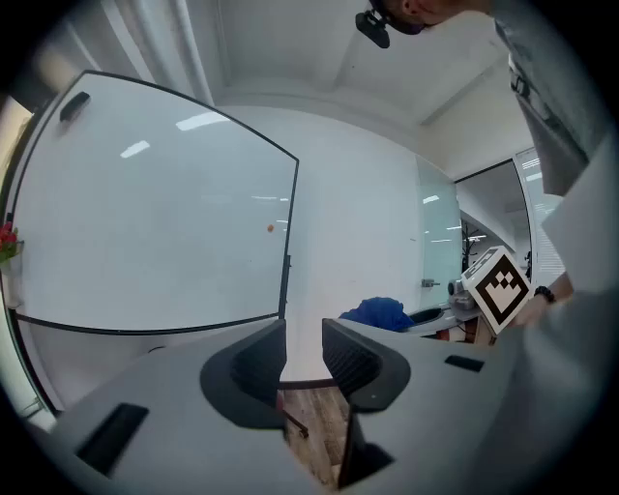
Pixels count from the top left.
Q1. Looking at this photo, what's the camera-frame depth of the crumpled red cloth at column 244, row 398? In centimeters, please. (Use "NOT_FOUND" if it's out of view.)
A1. NOT_FOUND

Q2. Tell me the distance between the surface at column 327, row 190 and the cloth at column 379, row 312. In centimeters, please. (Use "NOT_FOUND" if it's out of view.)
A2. approximately 103.4 cm

